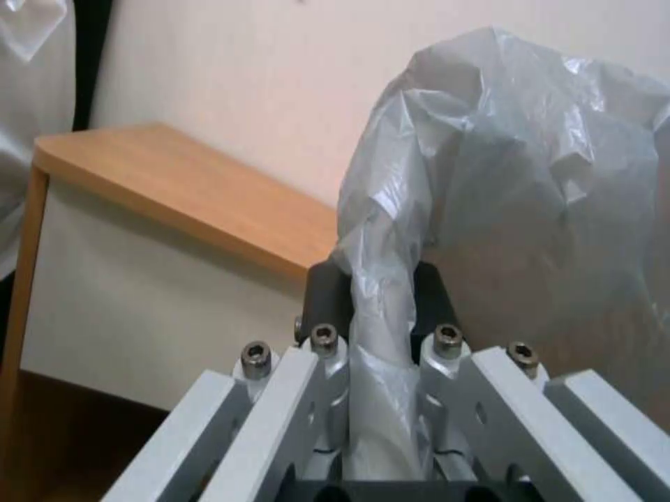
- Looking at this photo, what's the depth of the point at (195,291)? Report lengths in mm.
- 313 mm
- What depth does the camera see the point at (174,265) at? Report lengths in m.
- 0.304 m
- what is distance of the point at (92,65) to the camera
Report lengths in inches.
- 20.6 in
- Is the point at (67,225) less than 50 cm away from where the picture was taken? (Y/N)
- Y
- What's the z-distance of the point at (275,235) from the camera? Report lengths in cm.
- 35.2 cm
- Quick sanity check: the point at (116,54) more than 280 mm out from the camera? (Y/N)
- Y
